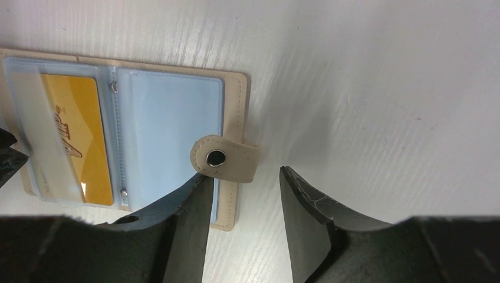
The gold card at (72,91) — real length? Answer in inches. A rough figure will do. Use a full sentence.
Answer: The true length of the gold card at (72,91), not its pixel size, is 4 in.
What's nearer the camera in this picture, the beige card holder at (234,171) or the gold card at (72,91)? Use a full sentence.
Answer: Between the gold card at (72,91) and the beige card holder at (234,171), the nearer to the camera turns out to be the beige card holder.
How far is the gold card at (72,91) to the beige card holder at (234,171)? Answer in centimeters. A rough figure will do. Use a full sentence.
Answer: Taking depth into account, the gold card at (72,91) and the beige card holder at (234,171) are 11 cm apart.
